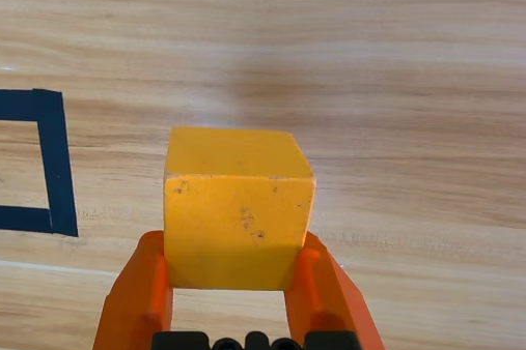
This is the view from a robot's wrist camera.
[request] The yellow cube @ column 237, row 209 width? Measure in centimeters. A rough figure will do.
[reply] 4 cm
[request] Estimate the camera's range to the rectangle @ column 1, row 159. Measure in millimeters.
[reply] 280 mm
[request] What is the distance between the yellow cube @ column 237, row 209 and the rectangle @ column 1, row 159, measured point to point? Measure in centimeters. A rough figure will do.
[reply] 22 cm
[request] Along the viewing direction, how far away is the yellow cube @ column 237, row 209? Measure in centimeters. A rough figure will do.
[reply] 12 cm
